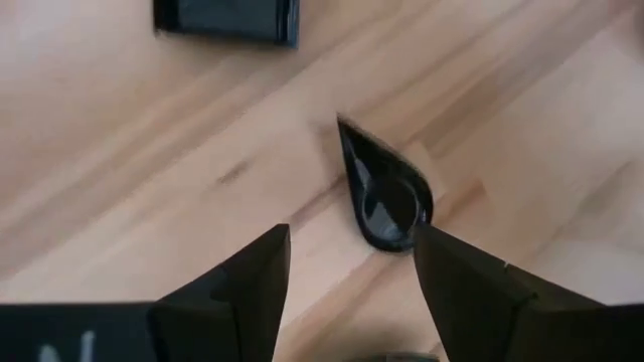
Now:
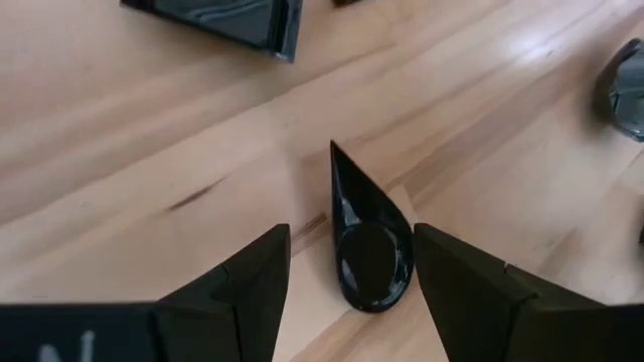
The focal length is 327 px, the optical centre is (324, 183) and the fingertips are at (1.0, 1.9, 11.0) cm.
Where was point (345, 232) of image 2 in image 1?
[362, 190]
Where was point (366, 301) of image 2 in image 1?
[389, 243]
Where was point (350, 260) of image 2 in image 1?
[369, 213]
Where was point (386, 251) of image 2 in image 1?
[404, 202]
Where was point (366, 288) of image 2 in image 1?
[388, 233]
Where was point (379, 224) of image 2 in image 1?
[396, 178]
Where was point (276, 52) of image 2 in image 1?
[282, 41]
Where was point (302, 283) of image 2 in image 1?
[330, 232]
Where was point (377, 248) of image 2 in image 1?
[394, 200]
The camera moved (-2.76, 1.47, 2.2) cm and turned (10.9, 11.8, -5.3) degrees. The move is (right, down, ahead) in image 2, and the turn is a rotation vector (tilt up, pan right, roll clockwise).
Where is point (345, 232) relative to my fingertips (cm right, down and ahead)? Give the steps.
Match in image 1: (362, 190)
Lens distortion: small
Without the rotation = (362, 190) rotated by (-10.9, -11.8, 5.3) degrees = (291, 254)
Parallax in x = 291 - 345 = -54 px
Pixels from centre = 291 - 324 = -33 px
Depth = (focal length × move right - pixels from centre × move ahead) / parallax = (327 × (-2.76) - (-33) × 2.2) / (-54) = (-902.52 - (-72.6)) / (-54) = -829.92 / (-54) = 15.4 cm
Right of the camera = (x - centre x) × depth / focal length = (345 - 324) × 15.4 / 327 = 1.0 cm
Down from the camera = (y - centre y) × depth / focal length = (232 - 183) × 15.4 / 327 = 2.3 cm
From the fingertips = (right, down, depth) - fingertips = (1.0, 2.3, 15.4) - (1.0, 1.9, 11.0) = (0.0, 0.4, 4.4) cm
Would the fingertips close on that exact spot? no
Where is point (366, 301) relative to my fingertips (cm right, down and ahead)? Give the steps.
Match in image 1: (389, 243)
Lens distortion: small
Without the rotation = (389, 243) rotated by (-10.9, -11.8, 5.3) degrees = (313, 312)
Parallax in x = 313 - 366 = -53 px
Pixels from centre = 313 - 324 = -11 px
Depth = (focal length × move right - pixels from centre × move ahead) / parallax = (327 × (-2.76) - (-11) × 2.2) / (-53) = (-902.52 - (-24.2)) / (-53) = -878.32 / (-53) = 16.6 cm
Right of the camera = (x - centre x) × depth / focal length = (366 - 324) × 16.6 / 327 = 2.1 cm
Down from the camera = (y - centre y) × depth / focal length = (301 - 183) × 16.6 / 327 = 6.0 cm
From the fingertips = (right, down, depth) - fingertips = (2.1, 6.0, 16.6) - (1.0, 1.9, 11.0) = (1.1, 4.1, 5.6) cm
Would the fingertips close on that exact spot? no
